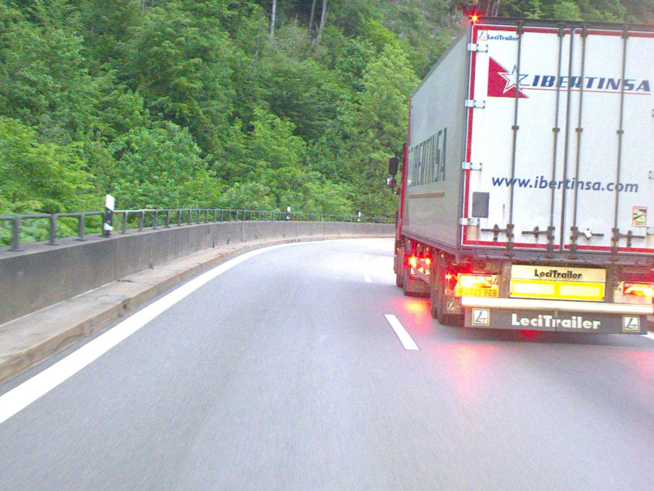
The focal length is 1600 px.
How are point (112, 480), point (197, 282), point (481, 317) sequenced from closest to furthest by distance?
point (112, 480) → point (481, 317) → point (197, 282)

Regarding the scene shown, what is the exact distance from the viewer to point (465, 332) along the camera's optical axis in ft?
71.0

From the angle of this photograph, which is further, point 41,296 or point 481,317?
point 481,317

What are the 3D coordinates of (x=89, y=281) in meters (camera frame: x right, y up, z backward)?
(-3.20, -0.48, -21.60)

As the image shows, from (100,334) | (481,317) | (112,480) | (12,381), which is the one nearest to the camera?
(112,480)

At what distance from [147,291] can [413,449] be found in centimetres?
1380

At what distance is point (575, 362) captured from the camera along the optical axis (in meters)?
17.9

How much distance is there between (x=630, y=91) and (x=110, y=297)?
7.96m

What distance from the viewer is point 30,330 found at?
16.6m

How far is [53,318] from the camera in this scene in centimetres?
1826

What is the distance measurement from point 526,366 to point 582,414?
164 inches

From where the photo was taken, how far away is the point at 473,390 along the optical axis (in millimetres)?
14255

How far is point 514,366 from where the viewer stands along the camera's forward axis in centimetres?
1684

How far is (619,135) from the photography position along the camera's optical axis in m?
18.6

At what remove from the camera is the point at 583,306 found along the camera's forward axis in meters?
18.9

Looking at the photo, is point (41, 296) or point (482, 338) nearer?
point (41, 296)

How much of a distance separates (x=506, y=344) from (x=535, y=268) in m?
3.07

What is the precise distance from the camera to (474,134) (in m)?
18.7

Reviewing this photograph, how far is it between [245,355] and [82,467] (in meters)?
7.03

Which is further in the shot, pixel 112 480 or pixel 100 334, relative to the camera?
pixel 100 334

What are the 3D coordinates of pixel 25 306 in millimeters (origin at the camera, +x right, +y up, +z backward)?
(-3243, -649, -17247)

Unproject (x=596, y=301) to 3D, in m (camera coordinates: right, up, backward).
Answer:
(3.17, -0.65, -18.86)

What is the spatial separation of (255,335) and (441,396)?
19.6 ft
